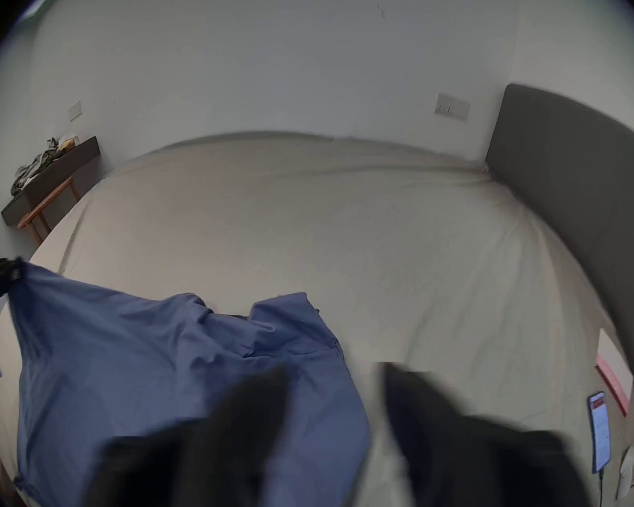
Compare the depth of the surface at (283, 128) and the surface at (144, 255). Which is farther? -> the surface at (283, 128)
Between the surface at (403, 159) and the surface at (209, 196), which is further from where the shot was taken? -> the surface at (403, 159)
Would the surface at (457, 190) be more than 1000 mm from the camera in this shot? -> nope
From the camera, how far is the surface at (344, 170)? -> approx. 639 mm
does the surface at (327, 208) exceed 800 mm in distance from the camera -> nope
How much is the distance from the surface at (283, 128) to the surface at (403, 159)? -> approx. 564 mm
